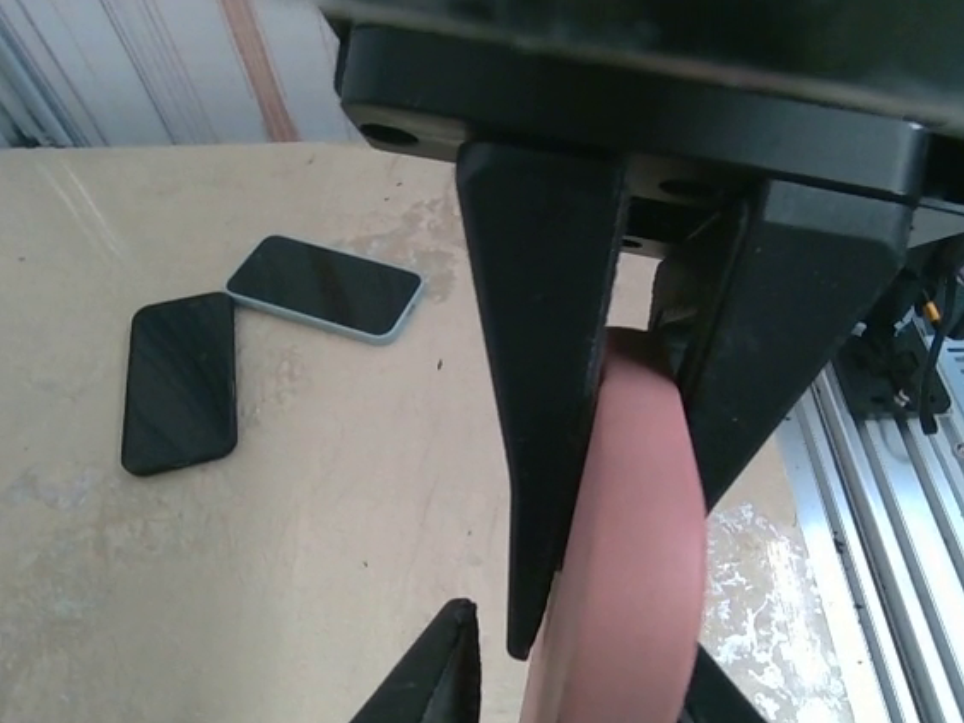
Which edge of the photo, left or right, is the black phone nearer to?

left

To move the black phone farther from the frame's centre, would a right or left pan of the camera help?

right

